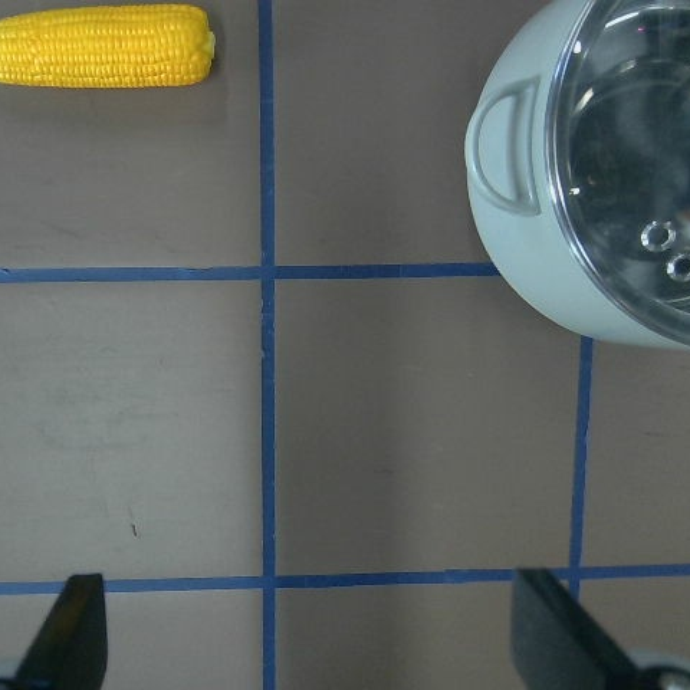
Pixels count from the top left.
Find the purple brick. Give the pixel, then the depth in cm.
not in the image
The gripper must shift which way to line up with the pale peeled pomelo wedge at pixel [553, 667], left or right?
can't see any pale peeled pomelo wedge
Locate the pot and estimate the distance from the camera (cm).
[534, 243], 38.6 cm
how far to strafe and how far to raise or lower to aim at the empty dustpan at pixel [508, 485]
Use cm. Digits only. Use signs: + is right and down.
can't see any empty dustpan
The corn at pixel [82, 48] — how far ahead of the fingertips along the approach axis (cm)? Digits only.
28.6
